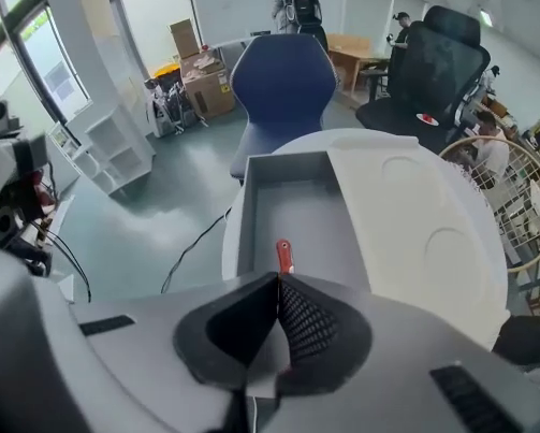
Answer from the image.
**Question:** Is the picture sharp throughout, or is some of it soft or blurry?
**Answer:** Somewhat soft and blurry in places

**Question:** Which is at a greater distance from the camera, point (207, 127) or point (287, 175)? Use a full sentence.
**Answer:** Looking at point (207, 127) and point (287, 175), the one further back is point (207, 127).

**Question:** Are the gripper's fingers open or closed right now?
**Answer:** Closed or nearly closed, tips together

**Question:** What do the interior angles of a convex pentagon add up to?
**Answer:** The interior angles of a convex pentagon add up to 540 degrees.

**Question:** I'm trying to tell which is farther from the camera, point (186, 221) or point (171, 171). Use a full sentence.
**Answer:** Out of point (186, 221) and point (171, 171), the one further from the camera is point (171, 171).

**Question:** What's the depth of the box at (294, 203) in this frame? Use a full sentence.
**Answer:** The box at (294, 203) lies at roughly 0.23 m from the camera.

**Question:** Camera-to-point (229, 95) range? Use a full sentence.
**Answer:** The distance between the lens and point (229, 95) is 1.51 m.

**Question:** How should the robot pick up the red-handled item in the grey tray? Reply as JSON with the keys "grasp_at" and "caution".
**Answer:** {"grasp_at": "the red handle", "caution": "approach slowly and avoid hitting the tray walls"}

